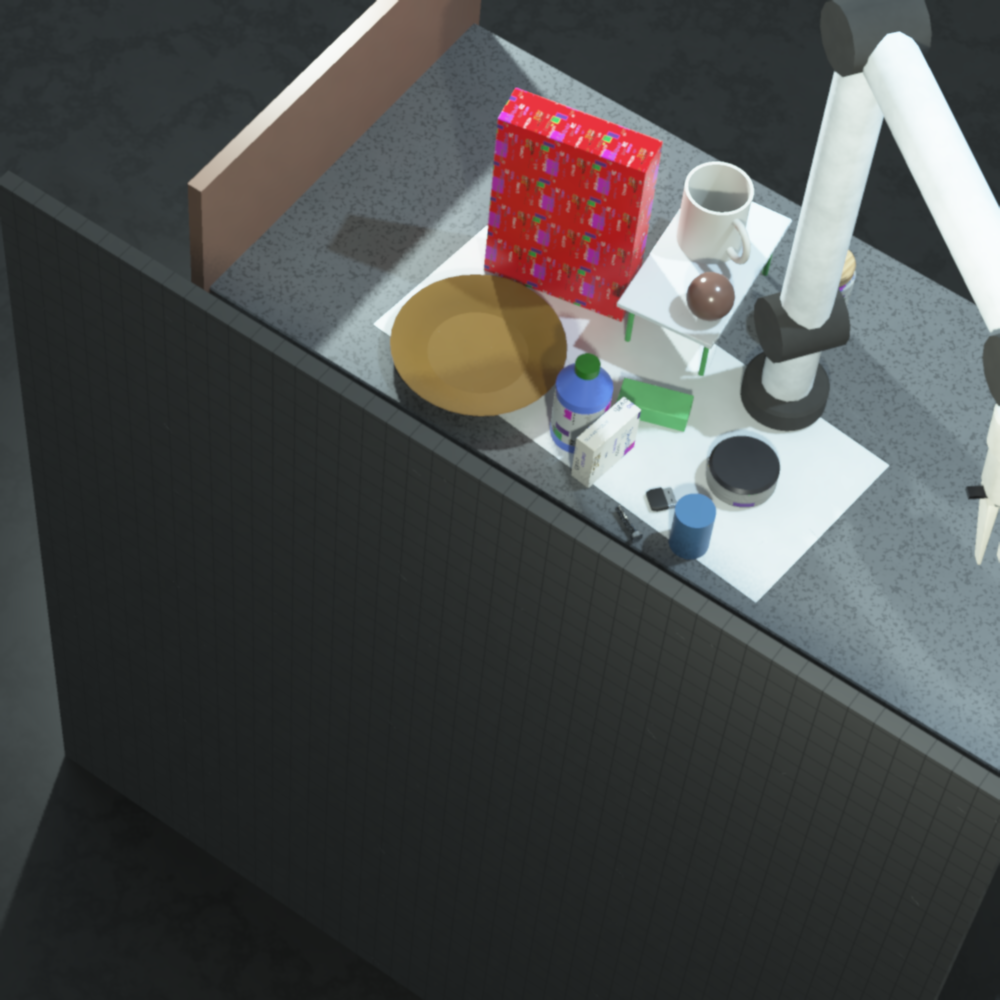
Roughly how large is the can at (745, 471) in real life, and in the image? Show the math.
Actual size: about 8.3 cm
Edge pixels: (708, 462), (777, 480)
Size in the image = sqrt((777 - 708)^2 + (480 - 462)^2) = 71 px
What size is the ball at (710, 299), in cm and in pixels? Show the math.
Actual size: about 5.6 cm
Edge pixels: (710, 272), (710, 320)
Size in the image = 320 - 272 = 48 px
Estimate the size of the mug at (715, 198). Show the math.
Actual size: about 12.2 cm
Edge pixels: (712, 264), (717, 162)
Size in the image = sqrt((717 - 712)^2 + (264 - 162)^2) = 102 px
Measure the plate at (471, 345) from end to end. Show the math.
Actual size: about 21.3 cm
Edge pixels: (390, 345), (566, 345)
Size in the image = 566 - 390 = 176 px
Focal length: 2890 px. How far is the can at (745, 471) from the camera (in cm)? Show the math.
Depth = focal length * actual size / size in the image = 2890 * 8.3 / 71 = 337.8 cm
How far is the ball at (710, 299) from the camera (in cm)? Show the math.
Depth = focal length * actual size / size in the image = 2890 * 5.6 / 48 = 337.2 cm
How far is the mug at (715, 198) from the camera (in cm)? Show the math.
Depth = focal length * actual size / size in the image = 2890 * 12.2 / 102 = 345.7 cm
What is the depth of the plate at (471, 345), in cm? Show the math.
Depth = focal length * actual size / size in the image = 2890 * 21.3 / 176 = 349.8 cm
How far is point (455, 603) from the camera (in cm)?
302.1
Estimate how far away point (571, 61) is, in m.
4.782
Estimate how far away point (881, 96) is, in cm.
292.5
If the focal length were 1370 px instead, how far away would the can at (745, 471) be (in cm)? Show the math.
Depth = focal length * actual size / size in the image = 1370 * 8.3 / 71 = 160.2 cm
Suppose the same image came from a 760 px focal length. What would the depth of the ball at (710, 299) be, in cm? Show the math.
Depth = focal length * actual size / size in the image = 760 * 5.6 / 48 = 88.7 cm
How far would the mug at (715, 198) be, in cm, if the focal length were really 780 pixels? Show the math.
Depth = focal length * actual size / size in the image = 780 * 12.2 / 102 = 93.3 cm
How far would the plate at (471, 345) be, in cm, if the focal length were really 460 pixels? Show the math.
Depth = focal length * actual size / size in the image = 460 * 21.3 / 176 = 55.7 cm
